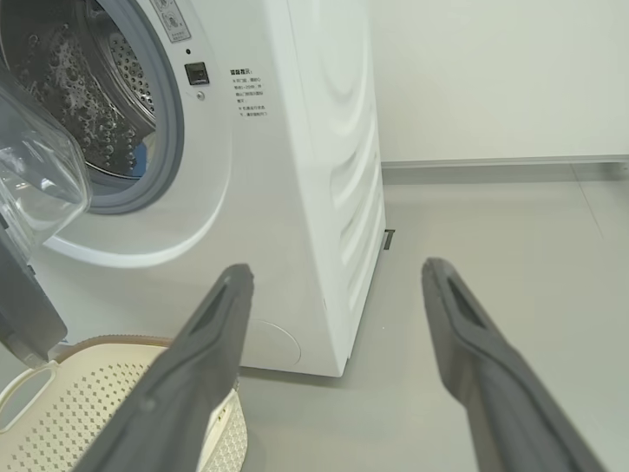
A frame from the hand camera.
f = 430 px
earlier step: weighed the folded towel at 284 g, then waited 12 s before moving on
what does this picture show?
a gripper's two grey fingers reaching toward a white front-loading washer with its door open and a laundry basket beneath it.
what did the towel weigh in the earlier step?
284 g
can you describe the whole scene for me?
a white front-loading washing machine stands on a grey floor with its round door open, showing the metal drum. a cream-coloured basket with small holes sits in front of it at the lower left, and a plain pale wall is in the background. two grey gripper fingers reach in from the bottom of the view.
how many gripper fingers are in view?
two
Please give distance of point <388, 9> from the white washing machine @ <305, 125>. Report lengths in m. A rough figure will do. Return JSON.
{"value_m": 0.62}
How far is point <388, 9> from where the picture was taken (m)? A rough figure will do. Return JSON.
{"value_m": 0.90}
